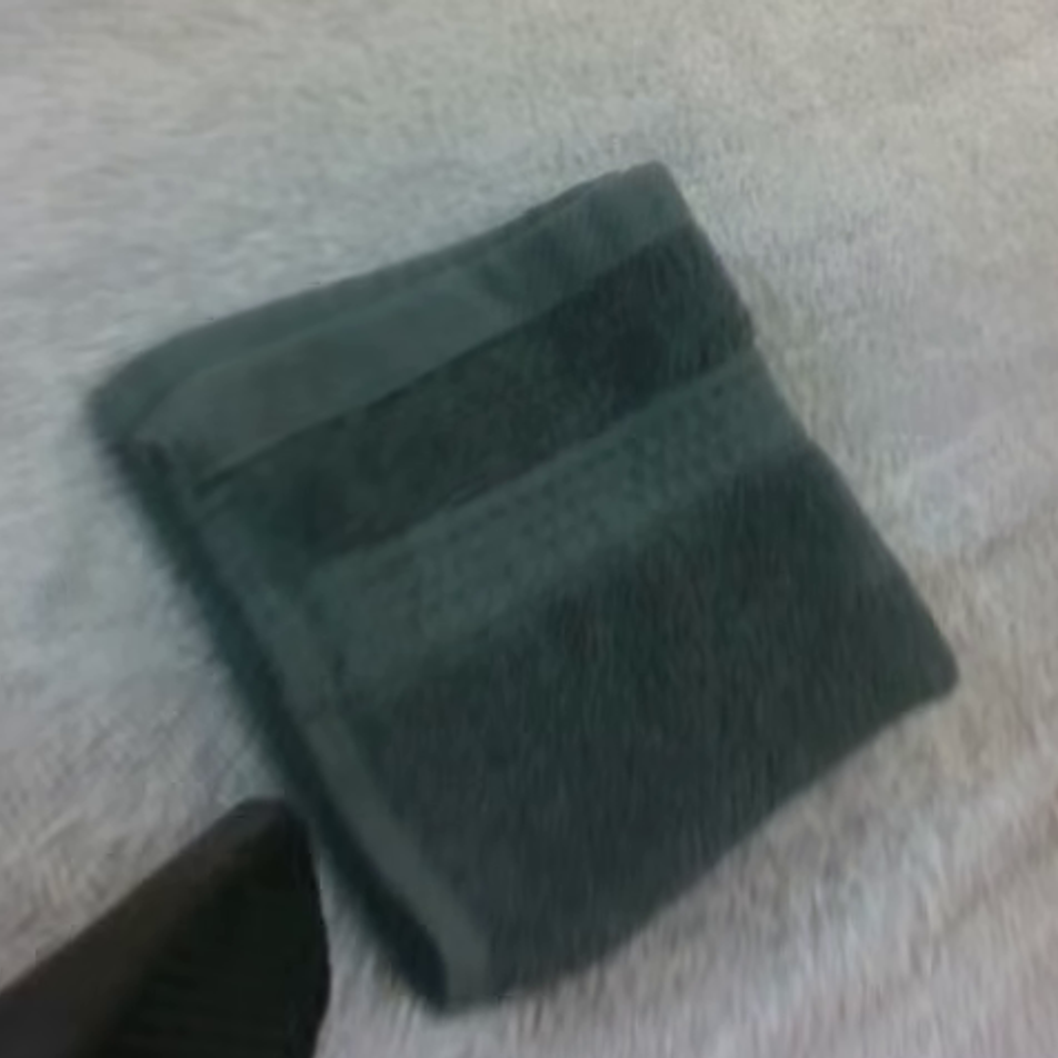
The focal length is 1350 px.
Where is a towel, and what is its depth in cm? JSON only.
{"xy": [530, 567], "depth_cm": 28.4}
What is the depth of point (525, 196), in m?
0.321
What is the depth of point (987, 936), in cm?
32.3
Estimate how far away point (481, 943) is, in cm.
25.2
